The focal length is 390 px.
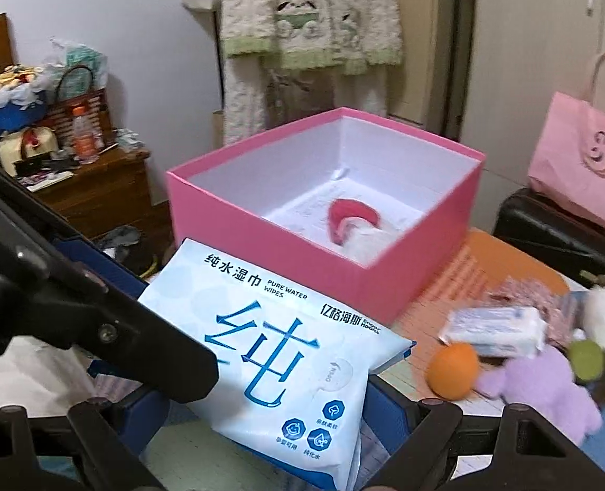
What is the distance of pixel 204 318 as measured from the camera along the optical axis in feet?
0.504

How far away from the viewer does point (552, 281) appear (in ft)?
1.346

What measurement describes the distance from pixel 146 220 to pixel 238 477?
1.092 metres

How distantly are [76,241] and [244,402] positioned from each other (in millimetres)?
94

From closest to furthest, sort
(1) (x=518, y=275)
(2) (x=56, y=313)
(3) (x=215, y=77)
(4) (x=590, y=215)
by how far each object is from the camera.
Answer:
(2) (x=56, y=313), (1) (x=518, y=275), (4) (x=590, y=215), (3) (x=215, y=77)

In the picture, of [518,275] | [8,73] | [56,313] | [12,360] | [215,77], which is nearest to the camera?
[56,313]

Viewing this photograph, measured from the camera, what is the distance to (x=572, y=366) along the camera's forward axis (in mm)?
272

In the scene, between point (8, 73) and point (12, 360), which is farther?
point (8, 73)

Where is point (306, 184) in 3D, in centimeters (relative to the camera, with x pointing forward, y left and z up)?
(51.4, -0.6, 8.0)

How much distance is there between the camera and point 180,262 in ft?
0.551

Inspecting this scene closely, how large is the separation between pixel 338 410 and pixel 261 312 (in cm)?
5.2

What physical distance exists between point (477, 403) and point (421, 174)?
11.46 inches

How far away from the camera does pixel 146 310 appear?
91 millimetres

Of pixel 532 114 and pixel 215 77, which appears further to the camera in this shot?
pixel 215 77

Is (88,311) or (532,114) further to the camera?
(532,114)

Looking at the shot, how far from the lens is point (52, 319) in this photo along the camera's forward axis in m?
0.067

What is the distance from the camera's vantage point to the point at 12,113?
2.804 ft

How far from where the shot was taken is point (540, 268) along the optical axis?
429 mm

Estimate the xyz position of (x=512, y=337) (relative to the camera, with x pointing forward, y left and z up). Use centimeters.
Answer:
(27.9, -17.1, -6.7)

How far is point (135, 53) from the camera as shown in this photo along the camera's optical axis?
123.4 cm

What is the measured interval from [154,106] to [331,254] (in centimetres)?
140.1

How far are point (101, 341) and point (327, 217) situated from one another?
40.8cm

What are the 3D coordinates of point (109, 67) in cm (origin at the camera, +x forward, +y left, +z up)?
(119.2, 66.2, 66.3)
